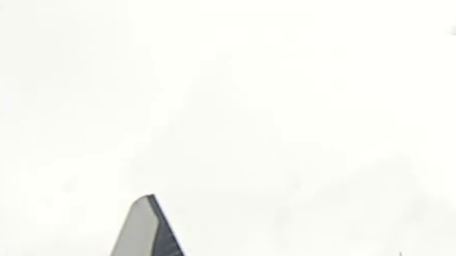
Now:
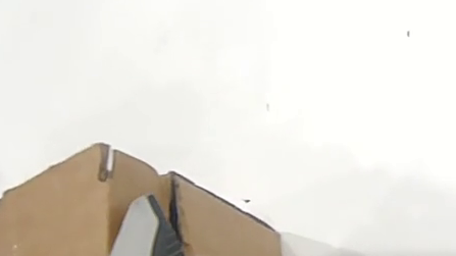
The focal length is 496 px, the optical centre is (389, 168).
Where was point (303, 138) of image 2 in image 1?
out of view
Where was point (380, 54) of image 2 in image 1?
out of view
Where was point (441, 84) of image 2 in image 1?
out of view
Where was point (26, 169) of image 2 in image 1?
out of view
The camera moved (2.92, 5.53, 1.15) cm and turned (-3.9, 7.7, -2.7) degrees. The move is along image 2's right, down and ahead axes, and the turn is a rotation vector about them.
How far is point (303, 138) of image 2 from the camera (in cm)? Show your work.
Same point in image 1: out of view, so can't triangulate
Depth by eye: about 22.9 cm
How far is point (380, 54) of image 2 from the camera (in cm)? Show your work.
Same point in image 1: out of view, so can't triangulate
Depth by eye: about 24.0 cm
